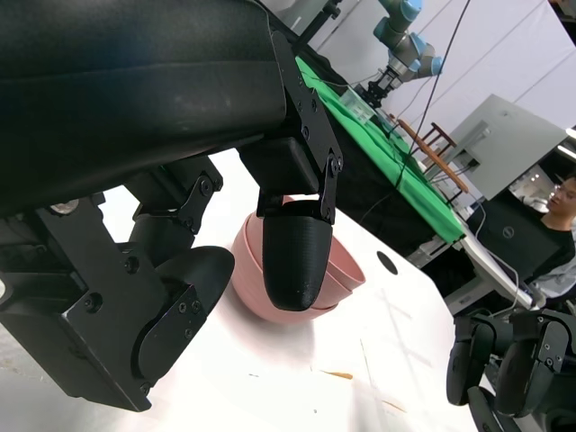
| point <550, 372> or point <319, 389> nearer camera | point <550, 372> |
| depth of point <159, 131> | 2.6 inches |
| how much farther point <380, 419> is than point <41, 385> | 6.6 inches |
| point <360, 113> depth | 43.2 inches |
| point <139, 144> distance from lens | 2.6 inches |
